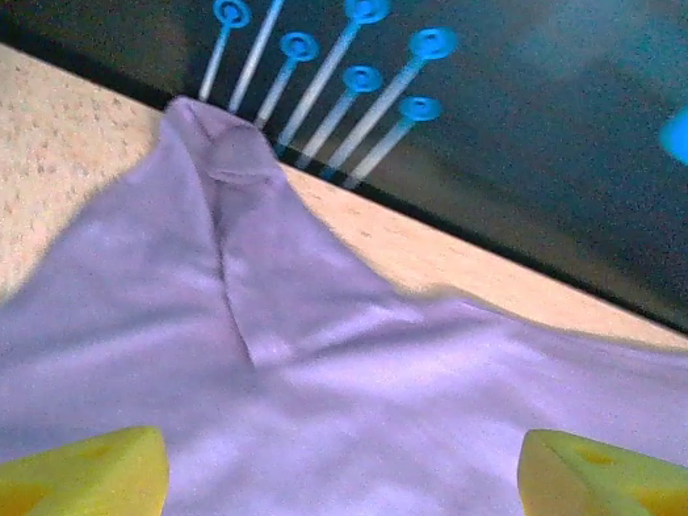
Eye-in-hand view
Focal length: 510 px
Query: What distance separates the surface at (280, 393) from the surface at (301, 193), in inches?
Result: Somewhere around 5.1 in.
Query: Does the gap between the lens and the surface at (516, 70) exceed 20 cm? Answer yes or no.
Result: yes
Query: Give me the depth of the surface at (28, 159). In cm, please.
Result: About 26.7 cm from the camera.
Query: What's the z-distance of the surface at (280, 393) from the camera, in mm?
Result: I'd estimate 285 mm.
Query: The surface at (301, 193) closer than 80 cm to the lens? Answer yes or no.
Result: yes
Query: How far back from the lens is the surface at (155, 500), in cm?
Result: The depth is 8.8 cm.
